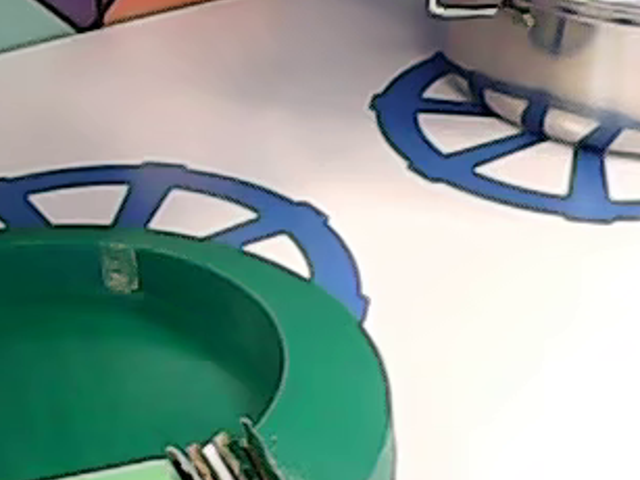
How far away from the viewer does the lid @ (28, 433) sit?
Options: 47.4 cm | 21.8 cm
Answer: 21.8 cm
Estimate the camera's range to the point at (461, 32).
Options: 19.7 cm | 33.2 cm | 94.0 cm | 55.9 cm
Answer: 33.2 cm
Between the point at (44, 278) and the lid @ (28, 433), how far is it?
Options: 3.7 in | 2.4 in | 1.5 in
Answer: 1.5 in
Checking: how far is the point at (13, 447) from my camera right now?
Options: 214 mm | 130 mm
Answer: 214 mm
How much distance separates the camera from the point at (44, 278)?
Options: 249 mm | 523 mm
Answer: 249 mm
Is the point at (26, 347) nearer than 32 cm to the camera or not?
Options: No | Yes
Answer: Yes
